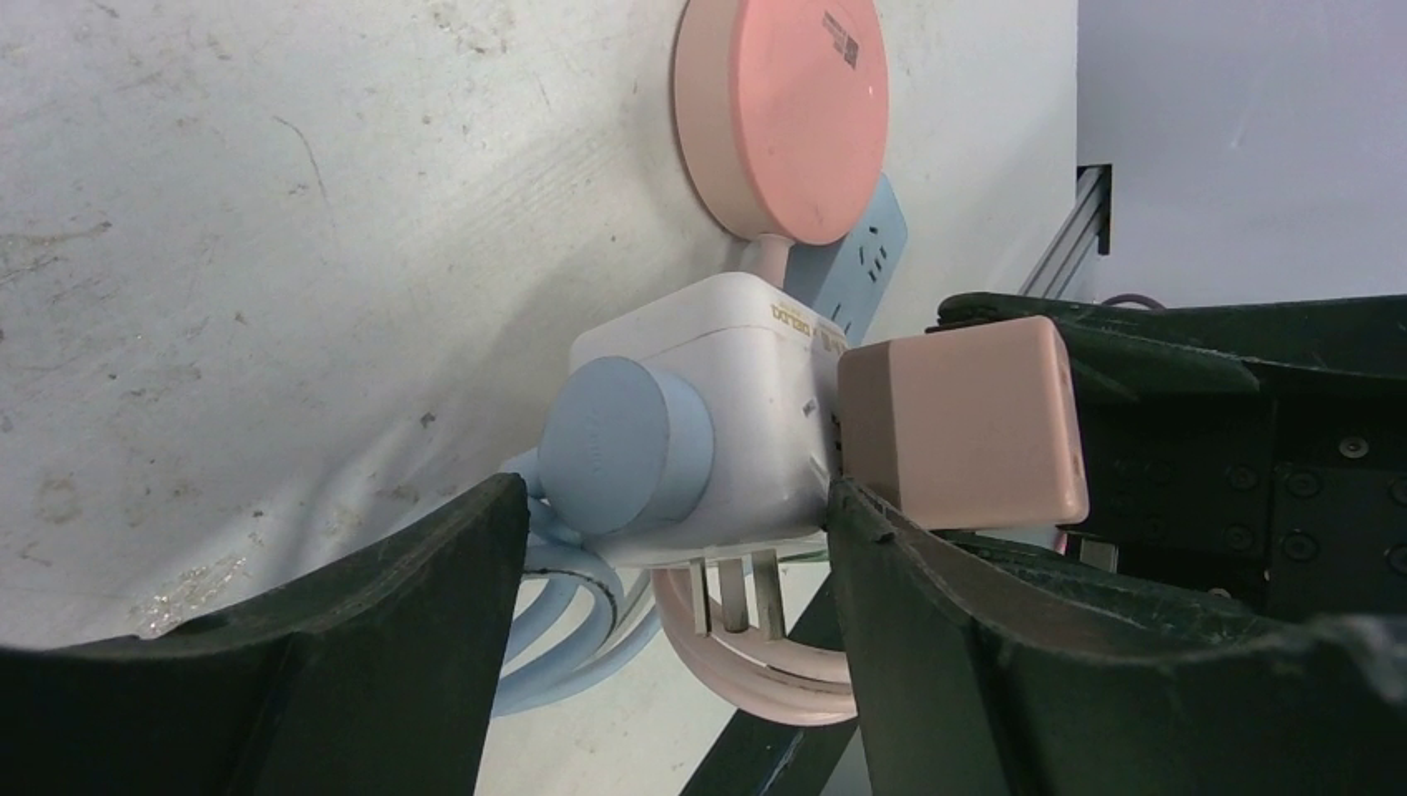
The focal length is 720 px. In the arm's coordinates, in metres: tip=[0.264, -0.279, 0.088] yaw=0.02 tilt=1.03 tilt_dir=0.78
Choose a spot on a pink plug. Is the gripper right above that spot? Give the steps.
Pink plug: pixel (963, 423)
Where the gripper would land: (674, 488)
Gap right in the picture ≈ 0.033 m
Gap up in the picture ≈ 0.015 m
Picture right, in the arm's axes = (cos(yaw), sin(yaw)) = (cos(0.02), sin(0.02)) = (1.000, 0.020)
Picture up, in the arm's axes = (-sin(yaw), cos(yaw)) = (-0.020, 1.000)
Move = gap right × picture right + gap up × picture up = 0.033 × (1.000, 0.020) + 0.015 × (-0.020, 1.000) = (0.033, 0.016) m
Target = tip + move = (0.264, -0.279) + (0.033, 0.016) = (0.297, -0.263) m
Length of the move = √(0.033² + 0.016²) = 0.037 m
Lined up (within 0.02 m)? 0.037 ≥ 0.02, so no
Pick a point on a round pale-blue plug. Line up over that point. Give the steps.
Round pale-blue plug: pixel (623, 445)
Where the gripper would land: (674, 488)
Gap right in the picture ≈ -0.011 m
Gap up in the picture ≈ 0.011 m
Picture right, in the arm's axes = (cos(yaw), sin(yaw)) = (cos(0.02), sin(0.02)) = (1.000, 0.020)
Picture up, in the arm's axes = (-sin(yaw), cos(yaw)) = (-0.020, 1.000)
Move = gap right × picture right + gap up × picture up = -0.011 × (1.000, 0.020) + 0.011 × (-0.020, 1.000) = (-0.011, 0.011) m
Target = tip + move = (0.264, -0.279) + (-0.011, 0.011) = (0.253, -0.268) m
Length of the move = √((-0.011)² + 0.011²) = 0.016 m
Lined up before the move (within 0.02 m)? 0.016 < 0.02, so yes
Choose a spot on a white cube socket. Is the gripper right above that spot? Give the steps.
White cube socket: pixel (730, 390)
Where the gripper would land: (674, 488)
Gap right in the picture ≈ 0.009 m
Gap up in the picture ≈ 0.020 m
Picture right, in the arm's axes = (cos(yaw), sin(yaw)) = (cos(0.02), sin(0.02)) = (1.000, 0.020)
Picture up, in the arm's axes = (-sin(yaw), cos(yaw)) = (-0.020, 1.000)
Move = gap right × picture right + gap up × picture up = 0.009 × (1.000, 0.020) + 0.020 × (-0.020, 1.000) = (0.009, 0.020) m
Target = tip + move = (0.264, -0.279) + (0.009, 0.020) = (0.273, -0.259) m
Length of the move = √(0.009² + 0.020²) = 0.022 m
Lined up (within 0.02 m)? 0.022 ≥ 0.02, so no
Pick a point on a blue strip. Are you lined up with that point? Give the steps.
Blue strip: pixel (871, 257)
Where the gripper would land: (674, 488)
Gap right in the picture ≈ 0.187 m
Gap up in the picture ≈ 0.038 m
Picture right, in the arm's axes = (cos(yaw), sin(yaw)) = (cos(0.02), sin(0.02)) = (1.000, 0.020)
Picture up, in the arm's axes = (-sin(yaw), cos(yaw)) = (-0.020, 1.000)
Move = gap right × picture right + gap up × picture up = 0.187 × (1.000, 0.020) + 0.038 × (-0.020, 1.000) = (0.186, 0.042) m
Target = tip + move = (0.264, -0.279) + (0.186, 0.042) = (0.450, -0.237) m
Length of the move = √(0.186² + 0.042²) = 0.191 m
Lined up (within 0.02 m)? 0.191 ≥ 0.02, so no
